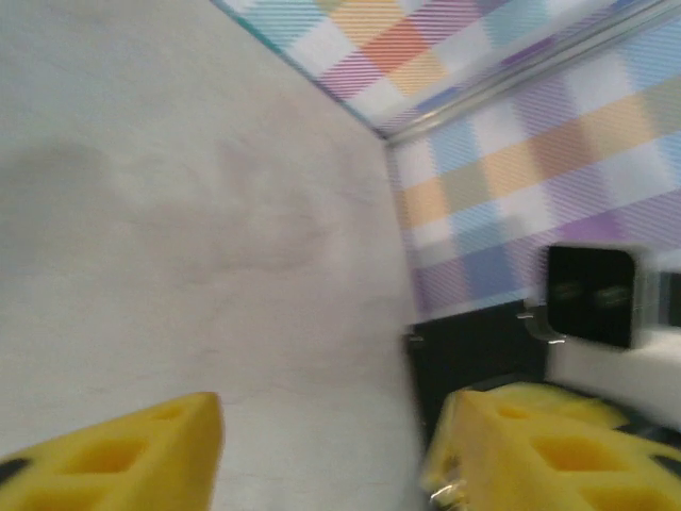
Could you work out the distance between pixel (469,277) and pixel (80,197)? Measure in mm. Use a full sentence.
The distance separating pixel (469,277) and pixel (80,197) is roughly 659 mm.

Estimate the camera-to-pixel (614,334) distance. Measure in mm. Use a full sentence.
From the lens, pixel (614,334) is about 162 mm away.

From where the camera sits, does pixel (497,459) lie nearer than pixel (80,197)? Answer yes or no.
Yes

